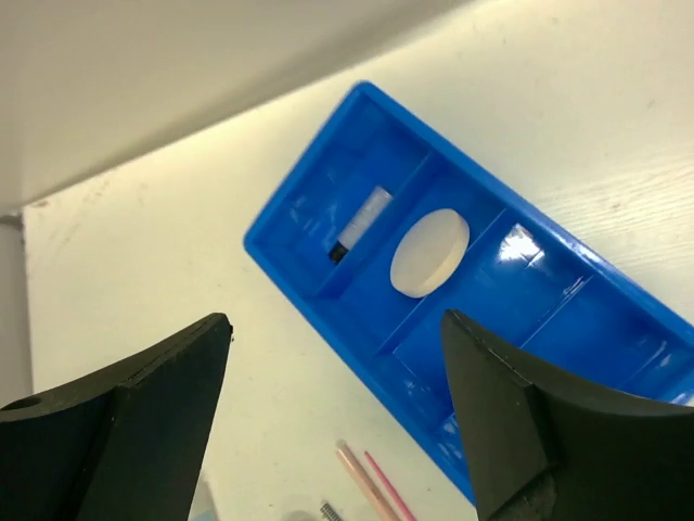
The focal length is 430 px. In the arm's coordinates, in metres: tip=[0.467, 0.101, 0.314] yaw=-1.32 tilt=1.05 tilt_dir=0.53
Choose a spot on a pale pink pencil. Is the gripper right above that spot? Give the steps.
Pale pink pencil: pixel (398, 502)
Spot straight below the gripper: (475, 312)
Error right in the image ≈ -0.084 m
Error up in the image ≈ -0.189 m
Image right, in the arm's axes = (cos(yaw), sin(yaw)) = (cos(-1.32), sin(-1.32)) = (0.248, -0.969)
Image up, in the arm's axes = (-sin(yaw), cos(yaw)) = (0.969, 0.248)
Move = error right * image right + error up * image up = -0.084 * (0.248, -0.969) + (-0.189) * (0.969, 0.248) = (-0.204, 0.035) m
Goal = tip + move = (0.467, 0.101) + (-0.204, 0.035) = (0.263, 0.136) m
Length of the move = sqrt((-0.204)^2 + 0.035^2) = 0.207 m
Lined up (within 0.02 m)? 0.207 >= 0.02, so no
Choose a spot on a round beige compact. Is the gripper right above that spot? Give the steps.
Round beige compact: pixel (429, 252)
Spot straight below the gripper: (475, 312)
Error right in the image ≈ -0.025 m
Error up in the image ≈ 0.052 m
Image right, in the arm's axes = (cos(yaw), sin(yaw)) = (cos(-1.32), sin(-1.32)) = (0.248, -0.969)
Image up, in the arm's axes = (-sin(yaw), cos(yaw)) = (0.969, 0.248)
Move = error right * image right + error up * image up = -0.025 * (0.248, -0.969) + 0.052 * (0.969, 0.248) = (0.044, 0.037) m
Goal = tip + move = (0.467, 0.101) + (0.044, 0.037) = (0.511, 0.138) m
Length of the move = sqrt(0.044^2 + 0.037^2) = 0.057 m
Lined up (within 0.02 m)? 0.057 >= 0.02, so no
